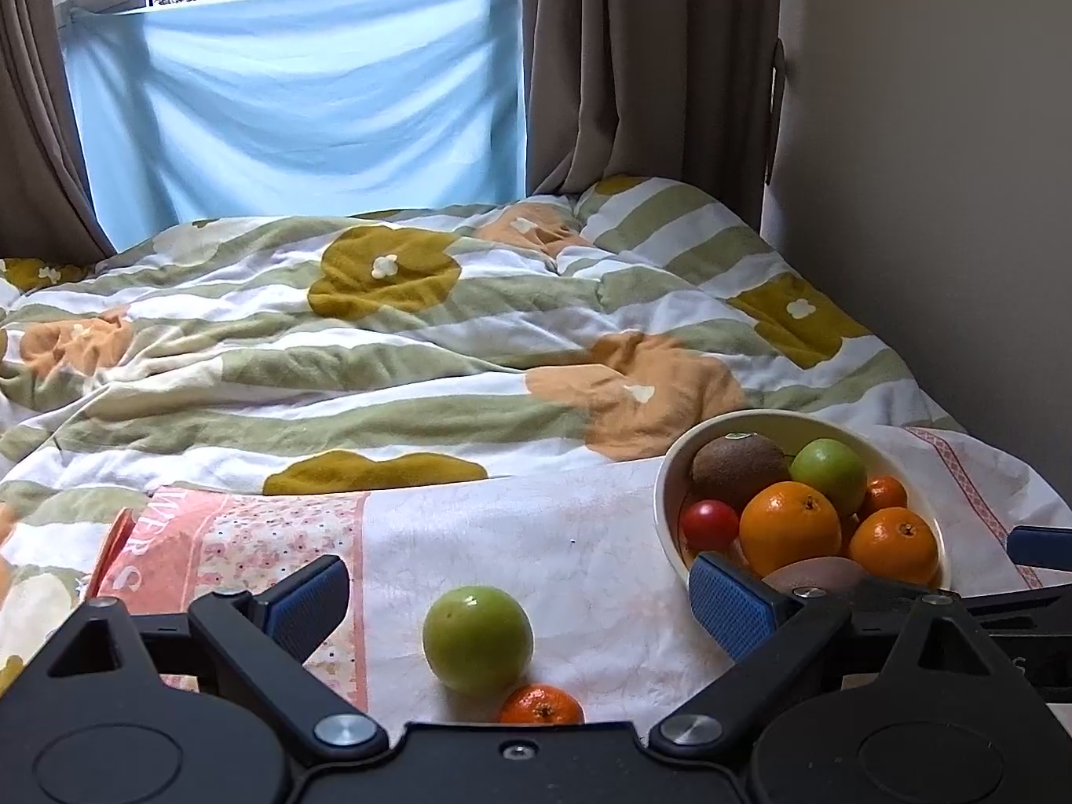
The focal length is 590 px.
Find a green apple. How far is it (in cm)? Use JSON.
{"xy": [477, 638], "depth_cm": 25.1}
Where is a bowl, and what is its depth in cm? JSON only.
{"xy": [666, 505], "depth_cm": 33.0}
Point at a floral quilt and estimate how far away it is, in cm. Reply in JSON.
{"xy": [371, 356], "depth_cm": 78.6}
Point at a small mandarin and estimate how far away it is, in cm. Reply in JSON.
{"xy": [540, 705], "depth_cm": 23.9}
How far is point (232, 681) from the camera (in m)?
0.076
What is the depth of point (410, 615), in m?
0.308
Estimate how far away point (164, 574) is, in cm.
31.4
